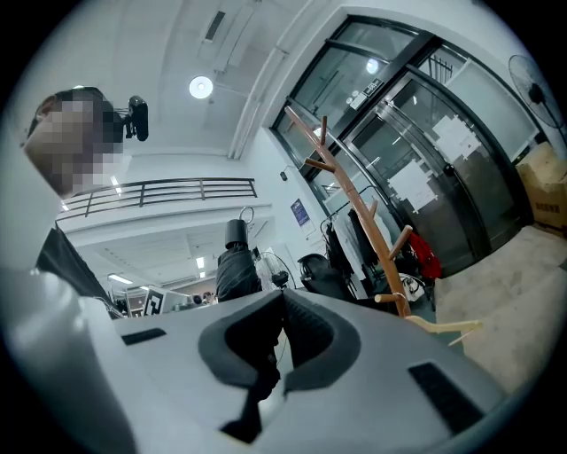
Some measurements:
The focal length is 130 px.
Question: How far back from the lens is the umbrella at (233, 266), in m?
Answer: 0.19

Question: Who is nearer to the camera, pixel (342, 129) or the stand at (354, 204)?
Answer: stand at (354, 204)

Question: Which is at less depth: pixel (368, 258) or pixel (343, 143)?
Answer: pixel (368, 258)

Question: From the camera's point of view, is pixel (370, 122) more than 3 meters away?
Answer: no

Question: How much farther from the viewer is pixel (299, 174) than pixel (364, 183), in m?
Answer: 0.71

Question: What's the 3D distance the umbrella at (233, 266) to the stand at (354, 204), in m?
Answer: 0.31

